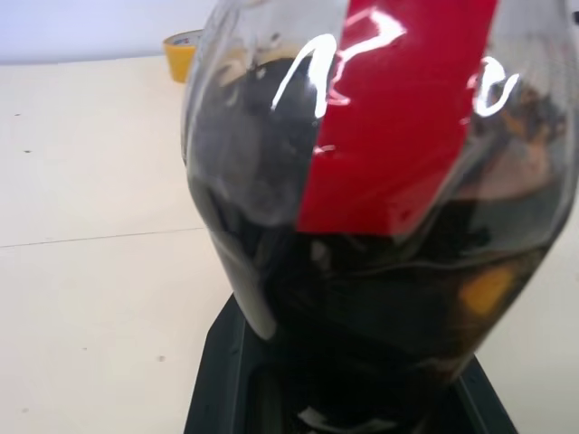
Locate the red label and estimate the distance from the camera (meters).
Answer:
(398,117), 0.090 meters

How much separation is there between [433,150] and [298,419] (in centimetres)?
7.3

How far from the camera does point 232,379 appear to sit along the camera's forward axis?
0.189 feet

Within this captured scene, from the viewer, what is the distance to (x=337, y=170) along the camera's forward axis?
3.30 inches

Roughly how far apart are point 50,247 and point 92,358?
0.087m

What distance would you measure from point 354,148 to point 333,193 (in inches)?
0.50

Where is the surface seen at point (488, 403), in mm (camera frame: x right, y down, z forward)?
(33, 31, 58)

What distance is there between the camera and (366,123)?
89 millimetres

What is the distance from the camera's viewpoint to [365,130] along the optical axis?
88 mm

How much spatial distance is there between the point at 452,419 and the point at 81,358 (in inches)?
5.42

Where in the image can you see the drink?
[380,298]

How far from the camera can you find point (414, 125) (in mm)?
93

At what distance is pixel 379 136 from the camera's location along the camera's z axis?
88 mm

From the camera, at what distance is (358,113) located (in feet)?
0.294

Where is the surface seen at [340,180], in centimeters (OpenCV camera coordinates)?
(1.2, -0.9, 8.3)

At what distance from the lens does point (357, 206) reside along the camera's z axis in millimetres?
82
